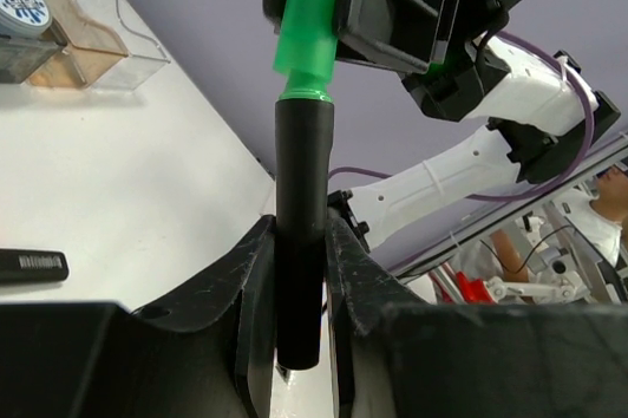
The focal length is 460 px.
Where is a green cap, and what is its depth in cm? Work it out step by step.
Location: (306, 52)
Edge pixels: (280, 25), (332, 31)
Size in the image = sqrt((332 - 280)^2 + (31 - 25)^2) = 52 px
Real size: about 1.4 cm
Depth = focal length * real size / size in the image = 460 * 1.4 / 52 = 12.4 cm
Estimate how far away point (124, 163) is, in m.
0.49
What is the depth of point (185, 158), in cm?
59.9
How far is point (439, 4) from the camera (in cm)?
18.1
